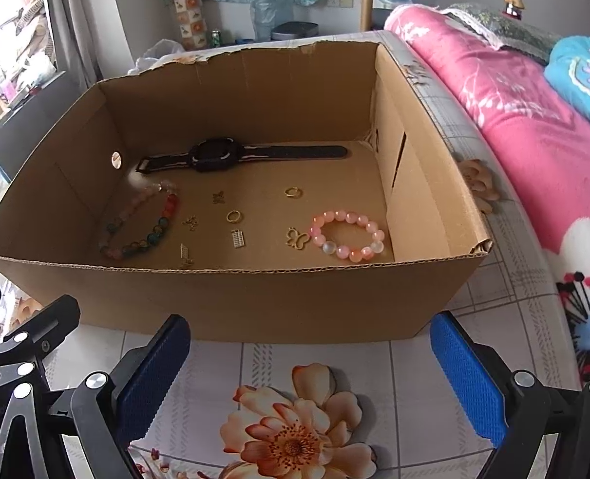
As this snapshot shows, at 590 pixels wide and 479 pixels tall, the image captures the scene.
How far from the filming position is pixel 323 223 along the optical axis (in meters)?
0.238

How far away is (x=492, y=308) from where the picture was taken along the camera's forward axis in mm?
175

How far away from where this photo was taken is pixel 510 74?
0.371 metres

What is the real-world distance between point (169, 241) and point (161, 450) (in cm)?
17.1

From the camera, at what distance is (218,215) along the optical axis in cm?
25.9

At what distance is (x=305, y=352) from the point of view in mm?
189

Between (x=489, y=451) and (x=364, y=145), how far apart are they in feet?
0.974

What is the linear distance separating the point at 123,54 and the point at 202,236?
5.895ft

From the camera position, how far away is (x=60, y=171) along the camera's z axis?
0.210 meters

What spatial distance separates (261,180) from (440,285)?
0.677ft

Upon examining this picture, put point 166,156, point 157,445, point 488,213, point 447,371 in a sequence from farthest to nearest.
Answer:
1. point 166,156
2. point 488,213
3. point 157,445
4. point 447,371

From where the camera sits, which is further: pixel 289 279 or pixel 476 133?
pixel 476 133

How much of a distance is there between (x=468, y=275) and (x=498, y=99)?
1.185 feet

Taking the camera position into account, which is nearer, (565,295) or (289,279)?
(289,279)

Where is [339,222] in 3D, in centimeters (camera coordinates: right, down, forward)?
(3.6, -1.4, 24.3)

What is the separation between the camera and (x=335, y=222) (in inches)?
9.60

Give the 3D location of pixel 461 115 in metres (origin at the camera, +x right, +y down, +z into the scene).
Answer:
(0.206, -0.157, 0.311)

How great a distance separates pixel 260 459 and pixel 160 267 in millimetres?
166

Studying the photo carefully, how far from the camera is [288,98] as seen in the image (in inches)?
10.51

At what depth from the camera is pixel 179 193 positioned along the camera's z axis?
0.922 ft

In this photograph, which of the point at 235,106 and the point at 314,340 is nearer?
the point at 314,340

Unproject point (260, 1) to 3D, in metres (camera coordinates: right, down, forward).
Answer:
(-0.236, -1.448, 1.400)

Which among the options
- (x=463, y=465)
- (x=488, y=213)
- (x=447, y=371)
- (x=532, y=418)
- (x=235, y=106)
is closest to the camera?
(x=532, y=418)
